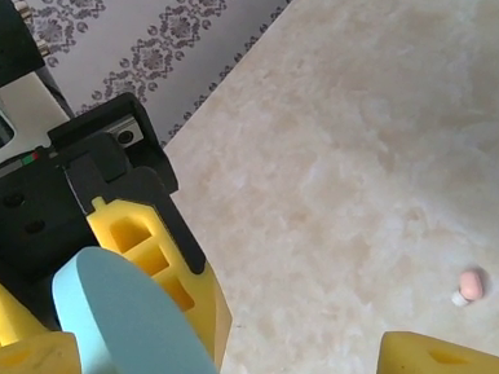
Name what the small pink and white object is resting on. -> The beige marbled surface
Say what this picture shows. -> A close view from a gripper with yellow and black parts and a light blue piece, over a beige marbled surface with a small pink and white object on it.
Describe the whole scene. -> A black and yellow robotic gripper reaches in from the left and bottom edges, with a rounded light blue piece in front of it. Below it is a beige, marbled surface with a small pink and white object lying toward the right. A grey area with a dark ornate floral pattern fills the upper left.
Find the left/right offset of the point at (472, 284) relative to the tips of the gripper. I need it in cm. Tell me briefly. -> For the point at (472, 284): 17.7 centimeters to the right.
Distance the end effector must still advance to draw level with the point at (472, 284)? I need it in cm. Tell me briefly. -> Around 22.1 centimeters forward.
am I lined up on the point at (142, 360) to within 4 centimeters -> yes
